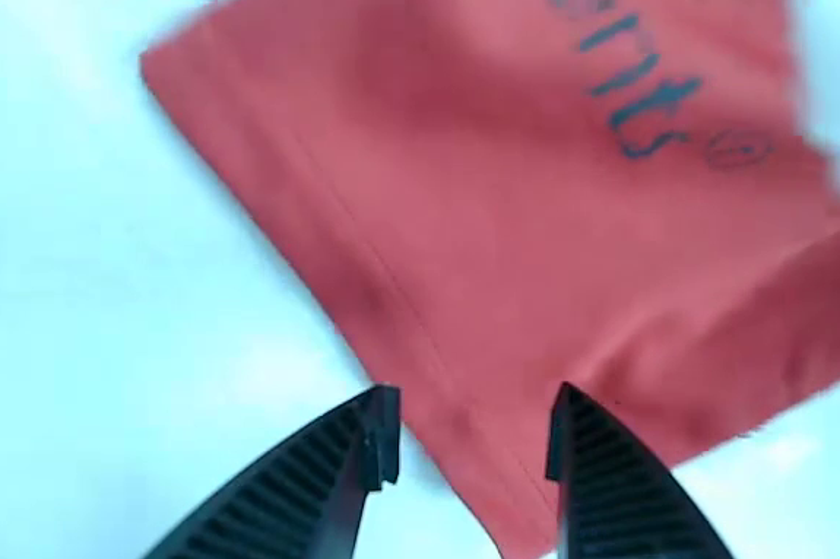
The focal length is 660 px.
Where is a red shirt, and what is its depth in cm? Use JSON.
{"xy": [545, 180], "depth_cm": 16.0}
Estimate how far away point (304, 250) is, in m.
0.159
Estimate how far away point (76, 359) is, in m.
0.167
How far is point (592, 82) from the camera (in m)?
0.147
